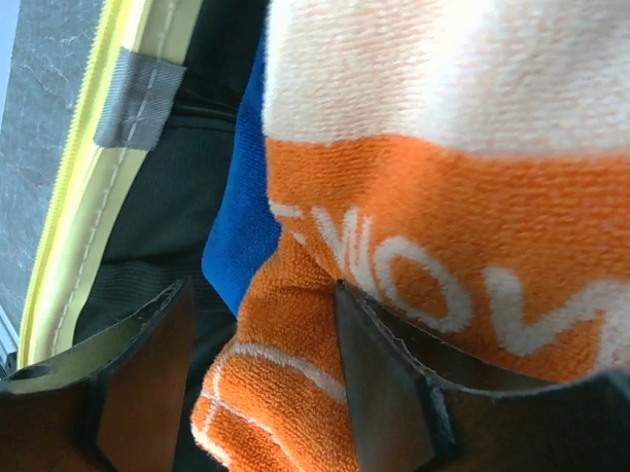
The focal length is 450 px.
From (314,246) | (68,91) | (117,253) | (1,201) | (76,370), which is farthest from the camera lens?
(1,201)

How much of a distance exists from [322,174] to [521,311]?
0.055 meters

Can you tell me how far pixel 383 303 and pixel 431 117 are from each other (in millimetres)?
49

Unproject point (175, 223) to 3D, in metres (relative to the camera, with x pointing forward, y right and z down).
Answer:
(0.184, -0.059, -0.005)

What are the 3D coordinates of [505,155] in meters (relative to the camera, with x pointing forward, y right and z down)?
(0.090, 0.037, -0.016)

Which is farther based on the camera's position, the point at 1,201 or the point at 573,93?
the point at 1,201

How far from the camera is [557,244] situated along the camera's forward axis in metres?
0.091

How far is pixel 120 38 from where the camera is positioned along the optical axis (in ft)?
0.391

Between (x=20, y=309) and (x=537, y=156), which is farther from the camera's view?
(x=20, y=309)

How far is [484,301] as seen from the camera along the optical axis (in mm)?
103

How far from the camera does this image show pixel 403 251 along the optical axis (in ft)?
0.356

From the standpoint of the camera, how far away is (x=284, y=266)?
0.142 meters

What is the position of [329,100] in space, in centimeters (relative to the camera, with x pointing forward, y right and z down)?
(10.5, 0.3, -3.2)

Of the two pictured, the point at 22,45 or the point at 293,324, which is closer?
the point at 293,324

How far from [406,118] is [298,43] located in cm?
3.0

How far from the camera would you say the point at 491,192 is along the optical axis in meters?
0.093

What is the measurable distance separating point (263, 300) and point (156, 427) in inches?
2.22

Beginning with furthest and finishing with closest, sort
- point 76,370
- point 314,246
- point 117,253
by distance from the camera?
point 117,253
point 314,246
point 76,370

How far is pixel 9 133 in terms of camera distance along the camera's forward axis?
421mm

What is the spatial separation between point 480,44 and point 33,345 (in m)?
0.194

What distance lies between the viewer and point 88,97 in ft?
0.418

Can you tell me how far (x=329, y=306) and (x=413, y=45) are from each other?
0.078 metres

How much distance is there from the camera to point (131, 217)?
16.4 centimetres
